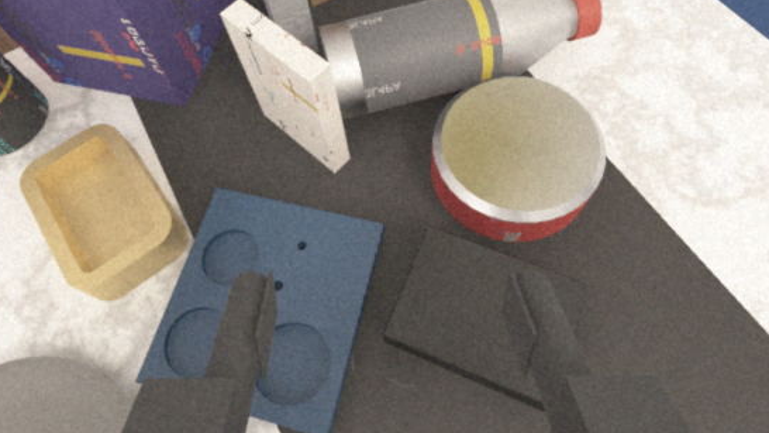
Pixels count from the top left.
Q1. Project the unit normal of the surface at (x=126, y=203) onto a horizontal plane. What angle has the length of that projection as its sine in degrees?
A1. around 0 deg

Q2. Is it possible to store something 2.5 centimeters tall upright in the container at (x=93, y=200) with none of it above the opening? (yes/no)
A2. no

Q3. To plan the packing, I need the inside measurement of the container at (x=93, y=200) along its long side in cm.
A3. around 7.3 centimeters

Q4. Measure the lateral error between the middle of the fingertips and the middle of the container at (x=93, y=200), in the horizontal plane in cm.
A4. around 17.5 centimeters

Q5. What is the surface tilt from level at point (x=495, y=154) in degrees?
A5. around 0 deg

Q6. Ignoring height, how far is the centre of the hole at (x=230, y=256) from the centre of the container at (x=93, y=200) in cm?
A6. around 7.9 centimeters

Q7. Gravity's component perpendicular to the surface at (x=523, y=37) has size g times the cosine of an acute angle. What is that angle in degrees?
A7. around 51 deg

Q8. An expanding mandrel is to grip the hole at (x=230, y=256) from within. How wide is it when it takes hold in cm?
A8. around 3.1 centimeters

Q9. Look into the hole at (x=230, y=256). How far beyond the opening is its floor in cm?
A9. around 0.5 centimeters

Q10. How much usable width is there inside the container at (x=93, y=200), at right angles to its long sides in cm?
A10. around 4.2 centimeters

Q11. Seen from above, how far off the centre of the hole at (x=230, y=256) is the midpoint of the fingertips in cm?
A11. around 9.6 centimeters

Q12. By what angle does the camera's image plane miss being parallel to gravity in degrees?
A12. around 67 deg

